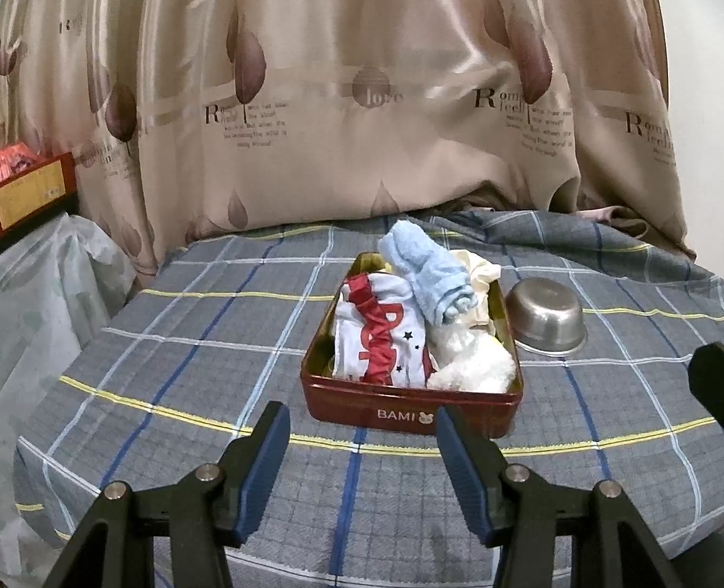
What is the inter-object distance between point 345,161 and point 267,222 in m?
0.20

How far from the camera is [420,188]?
0.56m

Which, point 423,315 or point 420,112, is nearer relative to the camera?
point 423,315

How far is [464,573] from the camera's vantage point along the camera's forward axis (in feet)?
0.47

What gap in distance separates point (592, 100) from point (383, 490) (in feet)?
2.26

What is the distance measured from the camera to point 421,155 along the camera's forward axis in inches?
21.81

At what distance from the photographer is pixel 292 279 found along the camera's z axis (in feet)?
1.59

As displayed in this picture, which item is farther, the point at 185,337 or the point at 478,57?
the point at 478,57

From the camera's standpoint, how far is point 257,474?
2.97 inches

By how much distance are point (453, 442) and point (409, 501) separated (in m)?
0.14

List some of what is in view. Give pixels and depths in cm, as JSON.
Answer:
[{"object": "tabletop", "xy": [206, 368], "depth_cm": 32.4}, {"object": "red tin", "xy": [411, 411], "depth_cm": 23.9}]

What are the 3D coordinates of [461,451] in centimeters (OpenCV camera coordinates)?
(3.0, 4.7, 8.8)

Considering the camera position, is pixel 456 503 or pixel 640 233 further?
pixel 640 233

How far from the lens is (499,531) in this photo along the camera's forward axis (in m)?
0.06

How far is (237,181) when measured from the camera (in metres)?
0.59

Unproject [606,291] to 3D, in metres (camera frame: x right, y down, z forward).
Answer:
(0.398, -0.013, 0.432)

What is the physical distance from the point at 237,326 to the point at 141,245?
1.420 ft

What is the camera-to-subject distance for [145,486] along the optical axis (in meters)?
0.19
